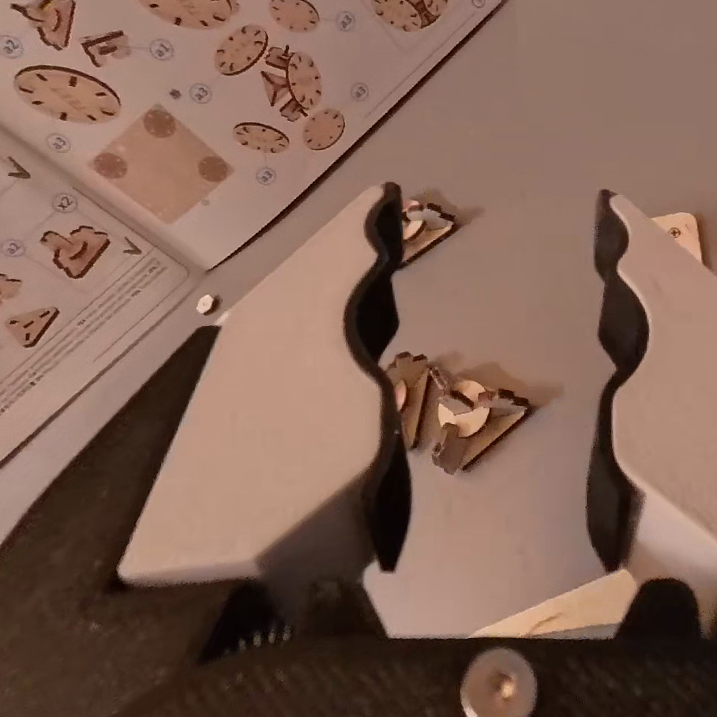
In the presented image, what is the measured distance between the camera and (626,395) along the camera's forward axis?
0.254ft

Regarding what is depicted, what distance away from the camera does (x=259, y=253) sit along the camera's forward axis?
0.947ft

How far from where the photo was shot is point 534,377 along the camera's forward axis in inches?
7.72

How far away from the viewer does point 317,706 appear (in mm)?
56

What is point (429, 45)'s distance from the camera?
258 millimetres

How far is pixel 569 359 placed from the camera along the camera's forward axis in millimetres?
191

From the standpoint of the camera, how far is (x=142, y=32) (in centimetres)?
24.0

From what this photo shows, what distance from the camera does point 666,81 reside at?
0.198m

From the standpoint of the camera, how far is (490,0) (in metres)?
0.253
